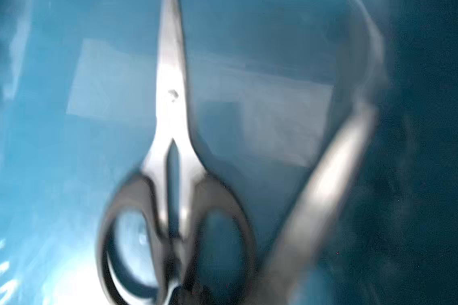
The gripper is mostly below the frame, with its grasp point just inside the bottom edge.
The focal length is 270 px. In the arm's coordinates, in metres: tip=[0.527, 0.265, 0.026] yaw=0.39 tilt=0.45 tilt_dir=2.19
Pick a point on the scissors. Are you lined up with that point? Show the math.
Scissors: pixel (205, 195)
Spot straight below the gripper: (199, 291)
Offset right in the picture ≈ 0.002 m
Offset up in the picture ≈ 0.035 m
Picture right, in the arm's axes = (cos(yaw), sin(yaw)) = (cos(0.39), sin(0.39)) = (0.925, 0.380)
Picture up, in the arm's axes = (-sin(yaw), cos(yaw)) = (-0.380, 0.925)
Move = offset right × picture right + offset up × picture up = 0.002 × (0.925, 0.380) + 0.035 × (-0.380, 0.925) = (-0.011, 0.033) m
Goal = tip + move = (0.527, 0.265) + (-0.011, 0.033) = (0.516, 0.298) m
Length of the move = √((-0.011)² + 0.033²) = 0.035 m
Lined up (within 0.02 m)? 0.035 ≥ 0.02, so no
